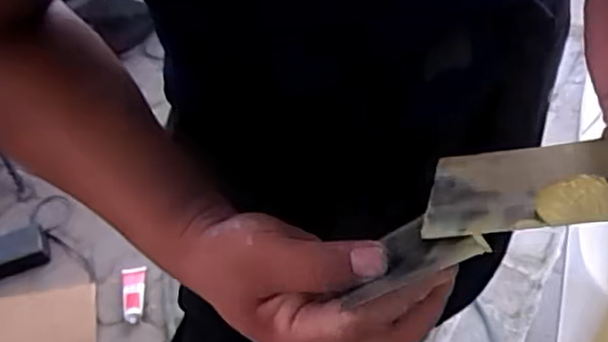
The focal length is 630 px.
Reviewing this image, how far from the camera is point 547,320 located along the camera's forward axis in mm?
1304

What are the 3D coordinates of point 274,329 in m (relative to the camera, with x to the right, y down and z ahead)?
(-0.015, 0.081, 0.321)

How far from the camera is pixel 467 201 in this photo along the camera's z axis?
31.2 centimetres

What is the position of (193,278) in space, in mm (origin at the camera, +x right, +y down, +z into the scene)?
(-65, 63, 368)

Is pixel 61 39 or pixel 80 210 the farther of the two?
pixel 80 210

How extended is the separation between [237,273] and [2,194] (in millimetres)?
1476

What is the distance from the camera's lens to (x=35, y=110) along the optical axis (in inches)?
16.09

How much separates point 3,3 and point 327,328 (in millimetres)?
307

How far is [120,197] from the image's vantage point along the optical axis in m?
0.391

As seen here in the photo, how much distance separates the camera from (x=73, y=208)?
5.186 ft

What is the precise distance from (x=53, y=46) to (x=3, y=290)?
1.210 meters

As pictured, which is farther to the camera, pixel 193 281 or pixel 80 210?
pixel 80 210

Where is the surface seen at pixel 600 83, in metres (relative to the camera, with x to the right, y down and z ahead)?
(0.181, -0.053, 0.379)

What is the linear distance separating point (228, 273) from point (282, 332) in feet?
0.146

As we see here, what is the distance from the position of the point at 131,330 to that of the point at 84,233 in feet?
0.937

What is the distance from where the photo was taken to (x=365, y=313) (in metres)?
0.295

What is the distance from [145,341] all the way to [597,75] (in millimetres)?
1169

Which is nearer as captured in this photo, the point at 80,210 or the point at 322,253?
the point at 322,253

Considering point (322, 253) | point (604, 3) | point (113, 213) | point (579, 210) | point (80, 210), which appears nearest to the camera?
point (579, 210)

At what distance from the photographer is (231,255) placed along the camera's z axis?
338mm

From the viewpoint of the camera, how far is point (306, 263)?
31.3 centimetres

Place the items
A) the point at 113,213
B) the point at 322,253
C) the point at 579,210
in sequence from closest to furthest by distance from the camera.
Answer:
the point at 579,210 → the point at 322,253 → the point at 113,213

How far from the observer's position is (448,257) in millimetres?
284
